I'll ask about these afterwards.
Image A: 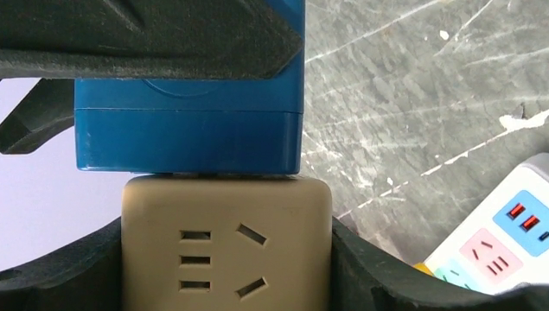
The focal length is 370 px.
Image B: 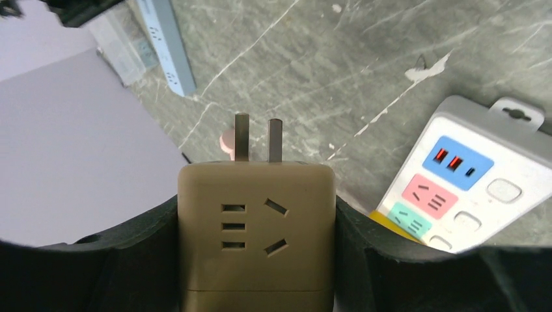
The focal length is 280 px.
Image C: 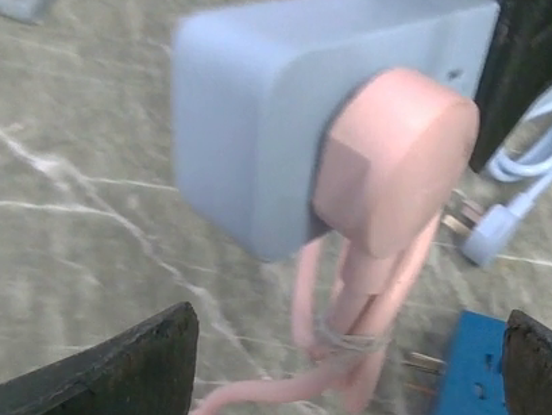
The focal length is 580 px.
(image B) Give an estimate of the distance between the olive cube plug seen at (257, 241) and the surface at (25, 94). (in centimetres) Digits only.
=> 84.1
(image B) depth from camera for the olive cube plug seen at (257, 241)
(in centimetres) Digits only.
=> 9.5
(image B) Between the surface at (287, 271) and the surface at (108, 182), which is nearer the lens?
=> surface at (287, 271)
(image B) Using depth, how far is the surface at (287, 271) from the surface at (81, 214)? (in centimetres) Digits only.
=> 66.4
